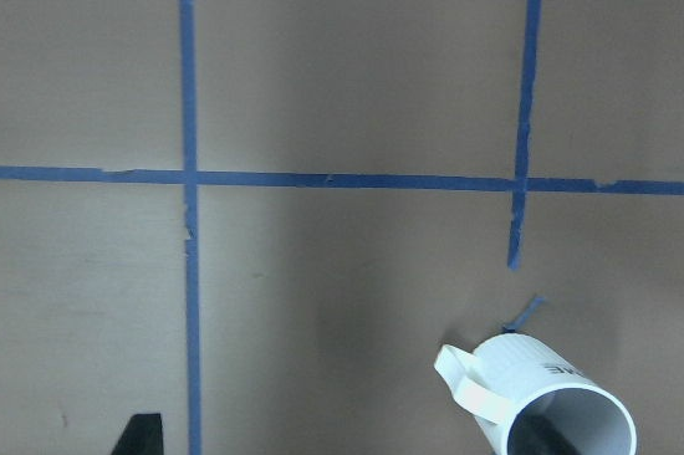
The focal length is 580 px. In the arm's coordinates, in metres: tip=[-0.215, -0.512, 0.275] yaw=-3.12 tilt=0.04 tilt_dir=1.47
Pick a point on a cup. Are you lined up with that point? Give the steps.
Cup: pixel (514, 374)
Going straight down, the gripper lands at: (307, 244)
Gap right in the image ≈ 0.132 m
Gap up in the image ≈ -0.076 m
Image right, in the arm's axes = (cos(yaw), sin(yaw)) = (cos(-3.12), sin(-3.12)) = (-1.000, -0.022)
Image up, in the arm's axes = (-sin(yaw), cos(yaw)) = (0.022, -1.000)
Move = gap right × image right + gap up × image up = 0.132 × (-1.000, -0.022) + (-0.076) × (0.022, -1.000) = (-0.134, 0.073) m
Target = tip + move = (-0.215, -0.512) + (-0.134, 0.073) = (-0.349, -0.439) m
Length of the move = √((-0.134)² + 0.073²) = 0.153 m
Lined up (within 0.02 m)? 0.153 ≥ 0.02, so no
